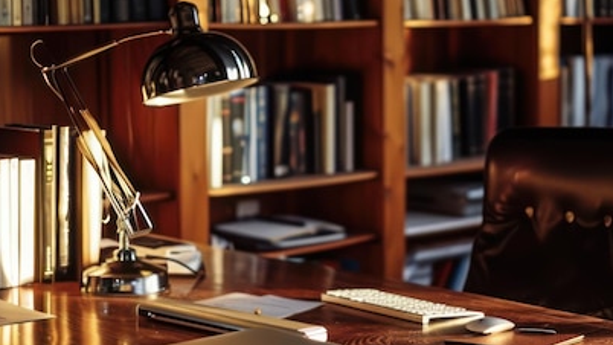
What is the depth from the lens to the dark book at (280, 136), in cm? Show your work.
Opposite edges: (280, 82), (280, 177)
True size parallel to the image plane ≈ 26.4 cm
Apparent size = 177 − 82 = 95 px
Focal length ≈ 1400 px
Distance from the camera = focal length × true size ÷ apparent size = 1400 × 26.4 ÷ 95 = 389.1 cm
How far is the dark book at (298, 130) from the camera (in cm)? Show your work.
Opposite edges: (300, 87), (300, 175)
True size parallel to the image plane ≈ 24.9 cm
Apparent size = 175 − 87 = 88 px
Distance from the camera = focal length × true size ÷ apparent size = 1400 × 24.9 ÷ 88 = 396.1 cm
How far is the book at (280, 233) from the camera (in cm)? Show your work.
Opposite edges: (215, 235), (345, 230)
True size parallel to the image plane ≈ 35.8 cm
Apparent size = √((345 − 215)² + (235 − 230)²) = 130 px
Distance from the camera = focal length × true size ÷ apparent size = 1400 × 35.8 ÷ 130 = 385.5 cm
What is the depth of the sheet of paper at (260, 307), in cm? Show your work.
Opposite edges: (199, 301), (322, 304)
True size parallel to the image plane ≈ 22.3 cm
Apparent size = √((322 − 199)² + (304 − 301)²) = 123 px
Distance from the camera = focal length × true size ÷ apparent size = 1400 × 22.3 ÷ 123 = 253.8 cm
